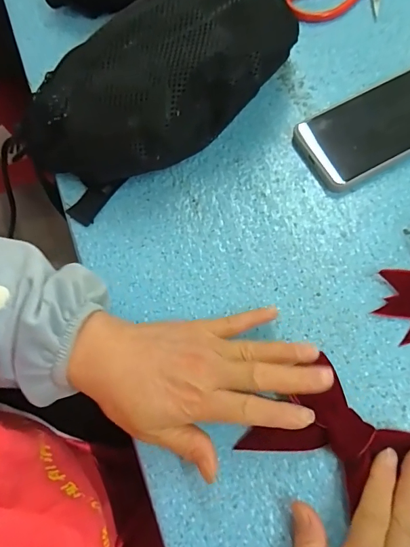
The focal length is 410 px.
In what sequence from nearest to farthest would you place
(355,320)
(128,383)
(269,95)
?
(128,383) → (355,320) → (269,95)

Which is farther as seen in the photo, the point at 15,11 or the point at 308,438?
the point at 15,11

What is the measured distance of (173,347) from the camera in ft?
0.942

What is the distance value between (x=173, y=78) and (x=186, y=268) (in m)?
0.147

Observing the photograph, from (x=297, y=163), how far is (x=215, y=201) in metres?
0.084

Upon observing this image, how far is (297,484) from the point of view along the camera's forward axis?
0.282m

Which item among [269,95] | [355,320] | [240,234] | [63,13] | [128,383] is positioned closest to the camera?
[128,383]

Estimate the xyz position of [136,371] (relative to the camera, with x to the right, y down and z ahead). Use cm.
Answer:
(-4.4, 6.4, 27.3)

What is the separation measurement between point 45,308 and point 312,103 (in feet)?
1.001

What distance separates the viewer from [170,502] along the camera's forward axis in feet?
0.943

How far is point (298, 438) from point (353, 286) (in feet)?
0.416

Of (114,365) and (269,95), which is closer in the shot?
(114,365)

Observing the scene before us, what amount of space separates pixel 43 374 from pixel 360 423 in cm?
21.8

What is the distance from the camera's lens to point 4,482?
239 mm

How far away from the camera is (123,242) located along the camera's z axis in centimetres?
36.5

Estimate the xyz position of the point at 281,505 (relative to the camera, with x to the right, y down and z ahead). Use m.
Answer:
(0.053, 0.161, 0.279)

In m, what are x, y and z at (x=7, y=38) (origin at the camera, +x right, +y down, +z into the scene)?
(-0.298, -0.357, 0.664)

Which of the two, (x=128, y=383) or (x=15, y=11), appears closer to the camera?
(x=128, y=383)

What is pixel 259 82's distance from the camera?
34.3cm

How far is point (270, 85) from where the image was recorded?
1.327ft

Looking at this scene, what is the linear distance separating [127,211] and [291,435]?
0.232 meters

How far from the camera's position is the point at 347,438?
0.276 m

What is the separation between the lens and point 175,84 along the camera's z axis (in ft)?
1.050
